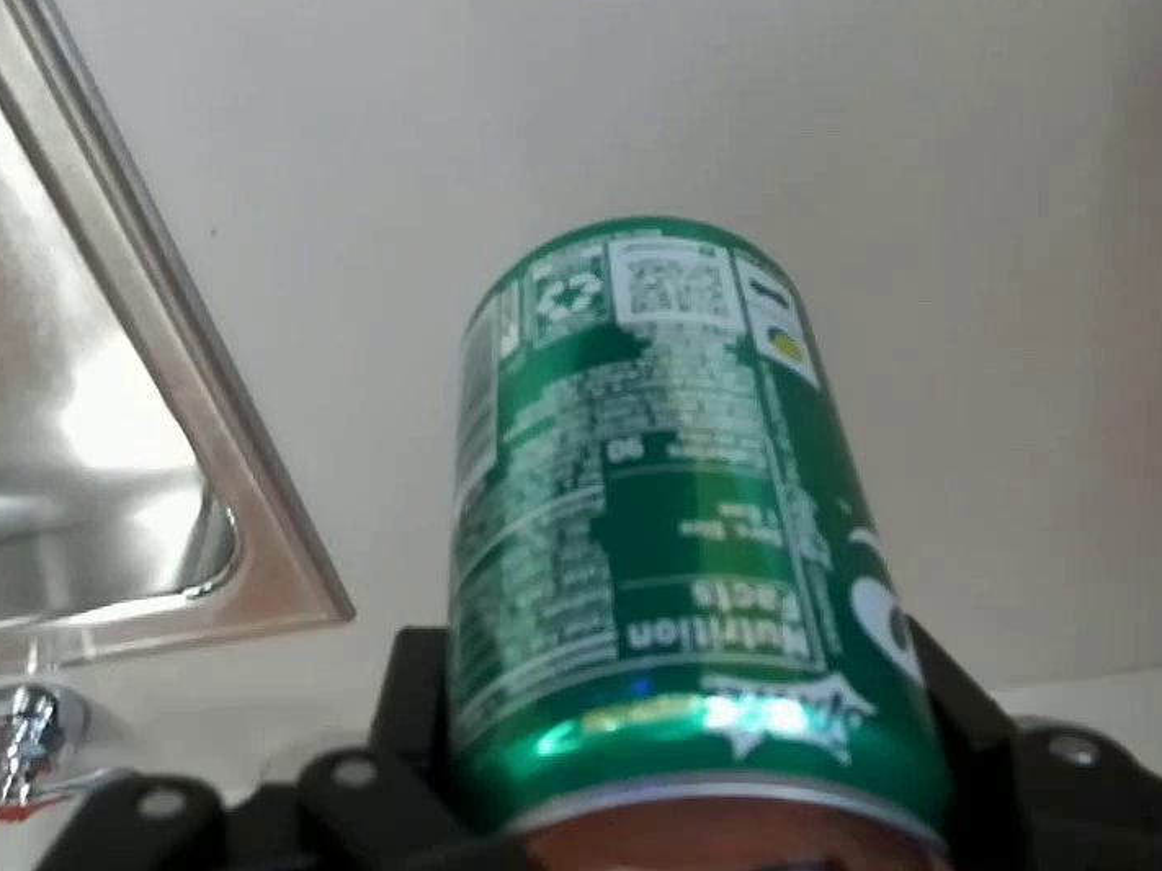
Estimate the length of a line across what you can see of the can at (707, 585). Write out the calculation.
True size ~ 5.0 cm
Edge pixels: (452, 604), (884, 573)
Apparent size = sqrt((884 - 452)**2 + (604 - 573)**2) = 433 px
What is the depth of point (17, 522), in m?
0.65
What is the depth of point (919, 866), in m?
0.12
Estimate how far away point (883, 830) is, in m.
0.12
